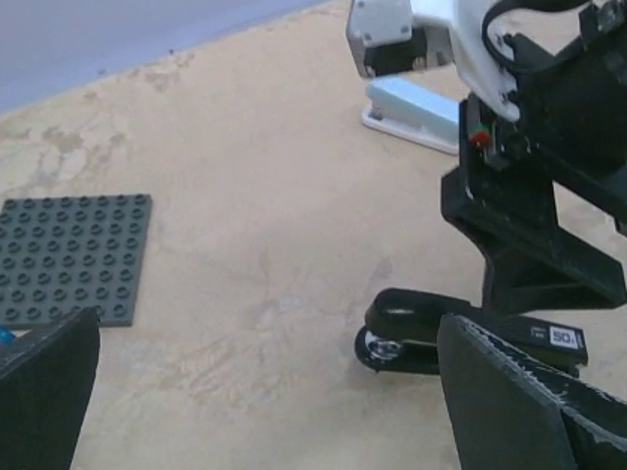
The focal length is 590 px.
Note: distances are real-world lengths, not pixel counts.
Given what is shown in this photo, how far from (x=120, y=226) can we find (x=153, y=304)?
0.080 meters

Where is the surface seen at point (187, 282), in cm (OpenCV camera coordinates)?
(-9.9, 3.7, 45.4)

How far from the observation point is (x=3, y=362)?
0.335 ft

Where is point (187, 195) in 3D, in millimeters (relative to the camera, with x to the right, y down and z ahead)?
(-111, -35, 514)

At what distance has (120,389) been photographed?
15.62 inches

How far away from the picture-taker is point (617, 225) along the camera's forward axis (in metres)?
0.260

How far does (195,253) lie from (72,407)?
1.139 feet

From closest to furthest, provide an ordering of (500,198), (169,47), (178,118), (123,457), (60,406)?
(60,406), (500,198), (123,457), (178,118), (169,47)

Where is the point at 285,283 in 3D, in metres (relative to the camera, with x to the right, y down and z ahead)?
(-0.022, 0.038, 0.455)

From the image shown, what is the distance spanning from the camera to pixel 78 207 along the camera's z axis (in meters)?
0.493

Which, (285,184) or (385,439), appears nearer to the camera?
(385,439)

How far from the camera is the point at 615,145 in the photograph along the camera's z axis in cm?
23.6

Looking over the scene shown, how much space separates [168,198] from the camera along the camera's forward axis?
512 millimetres

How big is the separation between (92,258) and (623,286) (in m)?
0.370

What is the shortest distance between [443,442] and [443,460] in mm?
12

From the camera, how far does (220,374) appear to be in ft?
1.330

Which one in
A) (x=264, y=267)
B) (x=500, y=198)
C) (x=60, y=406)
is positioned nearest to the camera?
(x=60, y=406)

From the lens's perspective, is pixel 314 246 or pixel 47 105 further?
pixel 47 105

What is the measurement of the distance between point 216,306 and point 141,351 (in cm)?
6.3

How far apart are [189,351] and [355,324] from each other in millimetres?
122

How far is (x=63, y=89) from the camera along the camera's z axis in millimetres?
618

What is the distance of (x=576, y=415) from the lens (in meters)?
0.085

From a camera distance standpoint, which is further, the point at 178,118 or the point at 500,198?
the point at 178,118
